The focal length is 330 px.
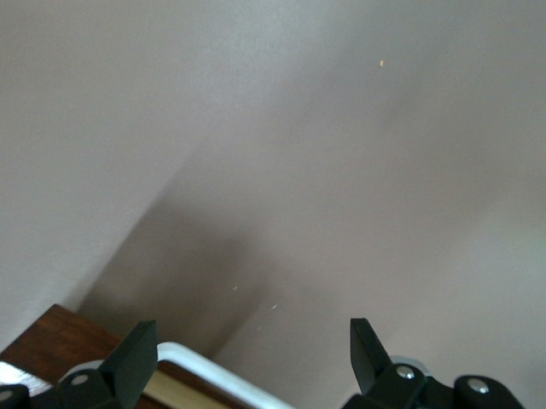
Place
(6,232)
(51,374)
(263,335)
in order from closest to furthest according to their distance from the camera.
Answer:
(51,374) → (6,232) → (263,335)

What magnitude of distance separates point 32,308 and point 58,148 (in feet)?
0.577

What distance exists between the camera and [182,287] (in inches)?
14.92

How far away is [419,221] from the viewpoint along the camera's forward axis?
418 mm

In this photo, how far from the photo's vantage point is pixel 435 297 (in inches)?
17.41

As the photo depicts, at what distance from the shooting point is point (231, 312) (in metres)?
0.395

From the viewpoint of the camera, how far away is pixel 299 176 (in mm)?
381

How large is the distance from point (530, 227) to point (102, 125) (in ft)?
1.806

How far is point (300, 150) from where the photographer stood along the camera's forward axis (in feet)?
1.232

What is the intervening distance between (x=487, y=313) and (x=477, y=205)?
0.160m

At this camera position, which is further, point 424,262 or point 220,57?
point 424,262

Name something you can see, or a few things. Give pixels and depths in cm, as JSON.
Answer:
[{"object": "handle", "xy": [214, 371], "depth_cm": 25.6}]

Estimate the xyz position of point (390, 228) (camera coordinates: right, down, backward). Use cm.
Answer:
(14.4, 2.9, -41.3)

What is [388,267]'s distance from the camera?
42.2 centimetres

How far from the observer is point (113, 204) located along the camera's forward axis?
0.350m

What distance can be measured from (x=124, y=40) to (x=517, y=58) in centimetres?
45.3

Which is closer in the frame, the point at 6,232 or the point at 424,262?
the point at 6,232

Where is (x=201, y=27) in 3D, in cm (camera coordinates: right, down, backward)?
(-7.5, -18.2, -33.5)
